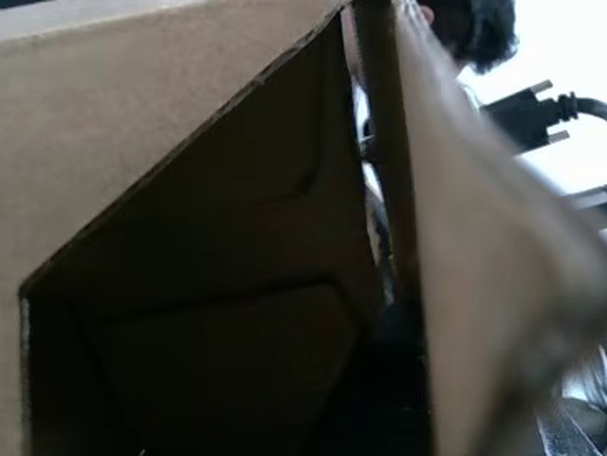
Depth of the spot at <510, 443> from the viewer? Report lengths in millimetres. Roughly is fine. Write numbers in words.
Fifty-nine millimetres.
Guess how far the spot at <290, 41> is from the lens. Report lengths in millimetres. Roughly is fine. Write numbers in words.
Fifty-five millimetres.
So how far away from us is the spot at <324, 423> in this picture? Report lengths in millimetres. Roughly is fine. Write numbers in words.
Sixty-eight millimetres.
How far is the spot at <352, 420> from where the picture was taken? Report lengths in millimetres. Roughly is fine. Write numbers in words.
Sixty-eight millimetres.
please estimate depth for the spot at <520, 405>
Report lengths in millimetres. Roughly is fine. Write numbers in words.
Fifty-seven millimetres.
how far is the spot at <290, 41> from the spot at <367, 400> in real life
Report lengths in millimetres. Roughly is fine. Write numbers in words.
Thirty-eight millimetres.
